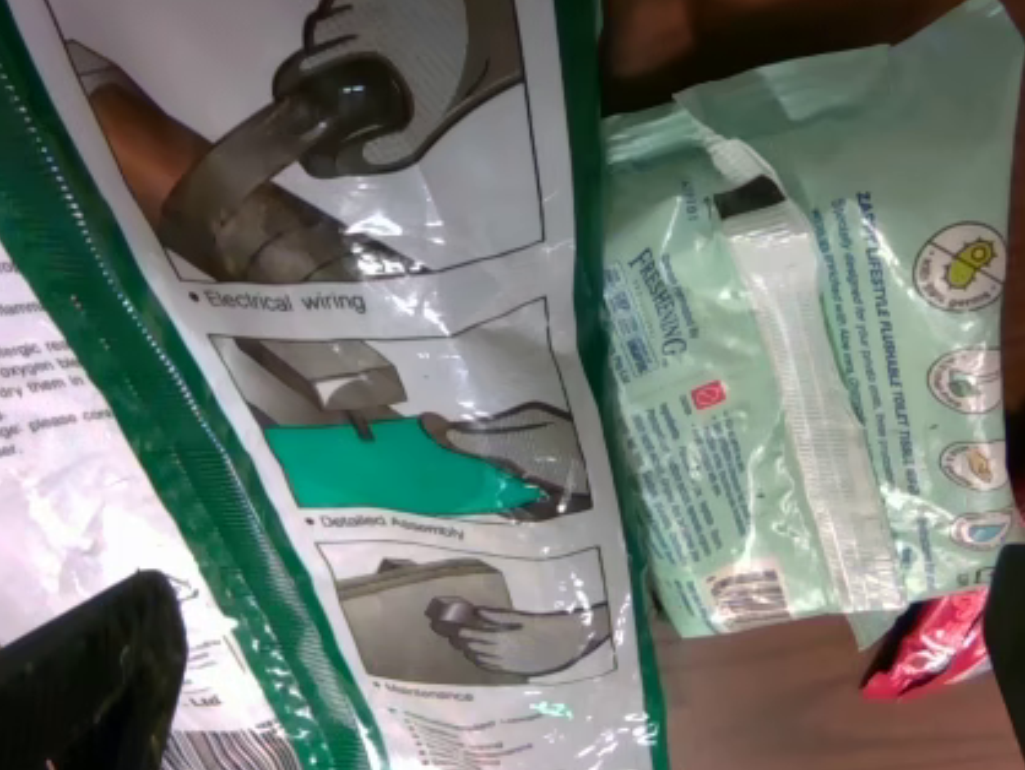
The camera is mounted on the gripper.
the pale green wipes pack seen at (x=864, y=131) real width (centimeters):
5.6
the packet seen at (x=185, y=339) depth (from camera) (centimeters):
11.5
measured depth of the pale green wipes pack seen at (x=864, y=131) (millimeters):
108
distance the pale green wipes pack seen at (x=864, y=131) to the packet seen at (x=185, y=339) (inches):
3.9
